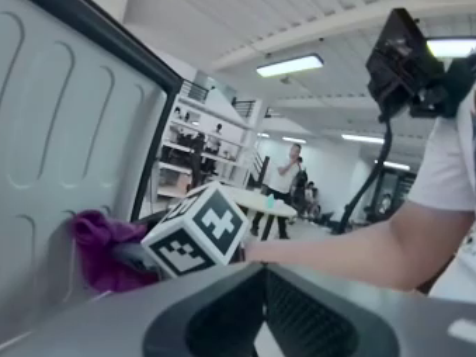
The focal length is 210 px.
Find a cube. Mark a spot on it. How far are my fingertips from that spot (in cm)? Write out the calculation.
Where the fingertips would meet: pixel (275, 260), depth ~ 11.0 cm
Cube: pixel (202, 232), depth ~ 18.7 cm
Ahead = object depth - fingertip depth = 18.7 - 11.0 = 7.7 cm
Right of the fingertips ~ -6.1 cm
Down from the fingertips ~ 1.1 cm
Total distance = sqrt(ahead**2 + right**2 + down**2) = sqrt(7.7**2 + (-6.1)**2 + 1.1**2) = 9.9 cm
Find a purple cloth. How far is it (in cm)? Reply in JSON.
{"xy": [96, 235], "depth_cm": 21.1}
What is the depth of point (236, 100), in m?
4.280
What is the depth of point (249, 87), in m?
4.043
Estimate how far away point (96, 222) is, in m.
0.219
